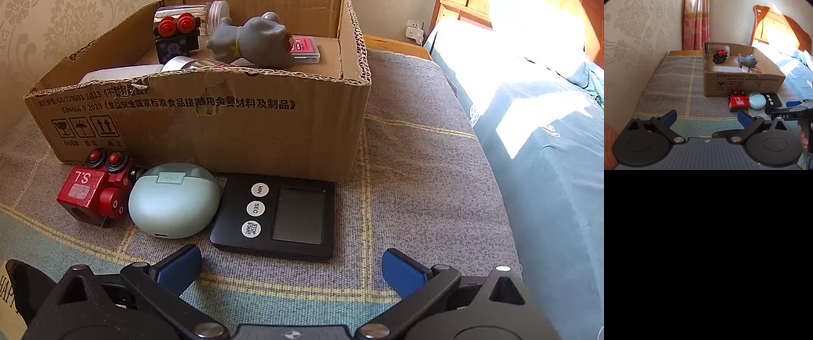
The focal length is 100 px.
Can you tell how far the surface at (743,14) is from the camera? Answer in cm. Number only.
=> 107.5
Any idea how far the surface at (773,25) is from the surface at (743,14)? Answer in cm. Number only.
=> 49.7
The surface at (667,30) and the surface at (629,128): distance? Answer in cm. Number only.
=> 49.5
